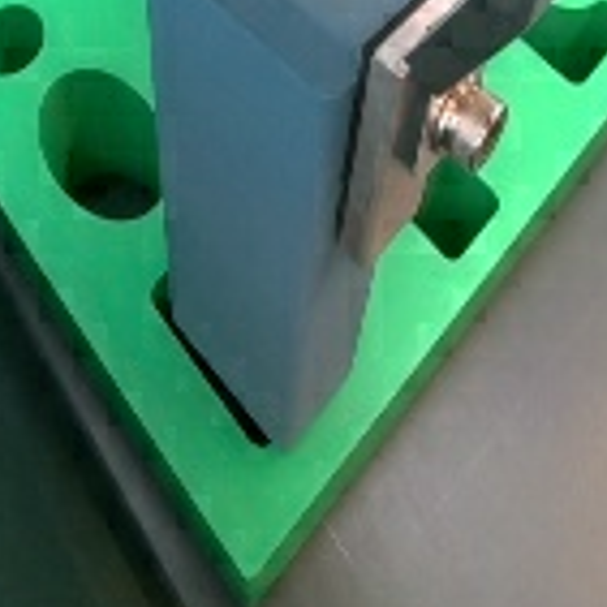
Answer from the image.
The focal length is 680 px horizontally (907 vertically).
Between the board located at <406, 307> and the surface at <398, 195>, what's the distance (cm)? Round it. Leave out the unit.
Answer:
9
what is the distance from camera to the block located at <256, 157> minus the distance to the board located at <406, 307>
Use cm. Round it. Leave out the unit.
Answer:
-8
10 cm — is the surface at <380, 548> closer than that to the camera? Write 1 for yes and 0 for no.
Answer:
0
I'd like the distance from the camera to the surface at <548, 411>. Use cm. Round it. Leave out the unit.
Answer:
26
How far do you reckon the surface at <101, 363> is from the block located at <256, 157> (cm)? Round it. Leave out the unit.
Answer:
9
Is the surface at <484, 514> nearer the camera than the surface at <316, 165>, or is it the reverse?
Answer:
surface at <316, 165>
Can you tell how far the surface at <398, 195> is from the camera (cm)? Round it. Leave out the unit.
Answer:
13
